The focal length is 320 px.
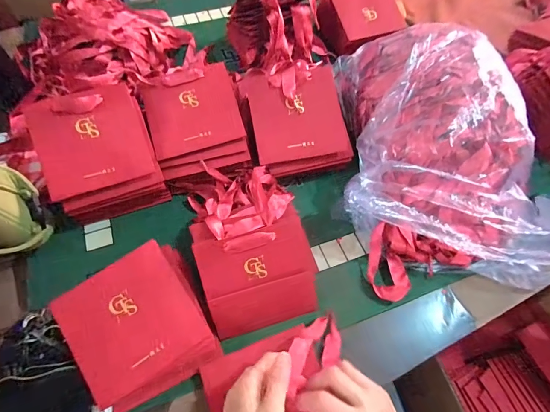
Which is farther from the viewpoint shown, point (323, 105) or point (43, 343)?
point (323, 105)

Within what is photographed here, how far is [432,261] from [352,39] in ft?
1.526

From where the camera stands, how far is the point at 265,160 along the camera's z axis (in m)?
0.494

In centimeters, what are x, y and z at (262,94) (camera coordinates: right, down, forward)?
(-2.0, -17.4, 49.7)

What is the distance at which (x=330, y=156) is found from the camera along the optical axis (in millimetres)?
503

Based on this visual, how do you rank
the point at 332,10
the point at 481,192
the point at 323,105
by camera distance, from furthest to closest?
the point at 332,10
the point at 323,105
the point at 481,192

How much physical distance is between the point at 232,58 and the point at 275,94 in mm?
265

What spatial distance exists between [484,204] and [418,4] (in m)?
0.679

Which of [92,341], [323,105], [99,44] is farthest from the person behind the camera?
[99,44]

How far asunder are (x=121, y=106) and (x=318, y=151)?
29.8 centimetres

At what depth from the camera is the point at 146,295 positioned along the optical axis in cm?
39.0

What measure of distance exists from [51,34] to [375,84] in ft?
1.954

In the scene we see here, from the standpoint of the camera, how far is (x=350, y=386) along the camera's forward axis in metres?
0.321

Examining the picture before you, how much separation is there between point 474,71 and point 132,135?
50.6 centimetres

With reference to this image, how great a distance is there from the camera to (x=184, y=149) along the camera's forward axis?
1.590ft

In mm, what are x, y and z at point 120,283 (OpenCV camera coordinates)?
(-189, 95, 392)

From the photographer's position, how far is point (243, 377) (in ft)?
1.125

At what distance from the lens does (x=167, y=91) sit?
1.652ft

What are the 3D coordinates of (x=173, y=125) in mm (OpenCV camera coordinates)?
(-156, -124, 492)

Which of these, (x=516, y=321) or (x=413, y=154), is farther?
(x=516, y=321)

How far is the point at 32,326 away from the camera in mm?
405

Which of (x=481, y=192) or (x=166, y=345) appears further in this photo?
(x=481, y=192)

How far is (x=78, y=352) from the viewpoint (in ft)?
1.190
